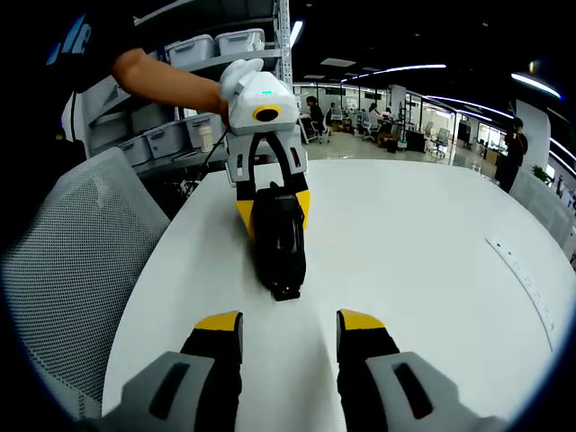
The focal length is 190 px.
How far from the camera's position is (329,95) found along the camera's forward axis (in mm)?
4963

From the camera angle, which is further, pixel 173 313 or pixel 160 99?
pixel 160 99

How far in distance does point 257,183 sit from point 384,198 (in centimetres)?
27.8

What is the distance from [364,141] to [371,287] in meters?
5.174

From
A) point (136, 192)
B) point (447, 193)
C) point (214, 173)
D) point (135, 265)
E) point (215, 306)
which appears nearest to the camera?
point (215, 306)

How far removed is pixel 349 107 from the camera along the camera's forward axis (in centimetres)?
500.4

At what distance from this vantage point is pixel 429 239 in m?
0.229

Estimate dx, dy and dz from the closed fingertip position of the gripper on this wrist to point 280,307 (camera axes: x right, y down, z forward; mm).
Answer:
(-15, 19, 42)

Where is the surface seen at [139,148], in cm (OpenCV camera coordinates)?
(-117.6, -57.1, 103.0)

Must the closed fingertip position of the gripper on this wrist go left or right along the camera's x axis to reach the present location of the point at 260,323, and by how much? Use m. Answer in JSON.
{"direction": "left", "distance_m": 0.032}

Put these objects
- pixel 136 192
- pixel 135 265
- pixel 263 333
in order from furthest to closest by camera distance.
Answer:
pixel 136 192 > pixel 135 265 > pixel 263 333

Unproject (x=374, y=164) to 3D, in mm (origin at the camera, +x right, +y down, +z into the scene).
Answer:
(254, -177, 525)

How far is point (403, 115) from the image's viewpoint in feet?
13.027

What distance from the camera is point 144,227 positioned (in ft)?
0.861

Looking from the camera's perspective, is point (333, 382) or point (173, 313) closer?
point (333, 382)

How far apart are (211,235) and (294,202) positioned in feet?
0.527

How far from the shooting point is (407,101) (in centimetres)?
410.5

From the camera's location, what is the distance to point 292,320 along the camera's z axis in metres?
0.155

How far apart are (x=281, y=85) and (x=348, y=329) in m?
0.206

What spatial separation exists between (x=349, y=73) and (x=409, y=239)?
6446 millimetres

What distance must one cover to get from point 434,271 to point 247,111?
0.277 m

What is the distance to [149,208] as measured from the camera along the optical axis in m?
0.281

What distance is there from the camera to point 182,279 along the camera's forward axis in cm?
19.5

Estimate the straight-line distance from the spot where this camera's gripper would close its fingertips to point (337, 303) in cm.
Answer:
5.9

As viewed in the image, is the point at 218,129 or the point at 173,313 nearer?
the point at 173,313

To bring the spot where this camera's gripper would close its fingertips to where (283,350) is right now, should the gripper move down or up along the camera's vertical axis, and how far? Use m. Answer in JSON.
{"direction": "down", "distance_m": 0.044}

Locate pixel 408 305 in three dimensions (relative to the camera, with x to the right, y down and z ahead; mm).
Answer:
(117, 84, 152)
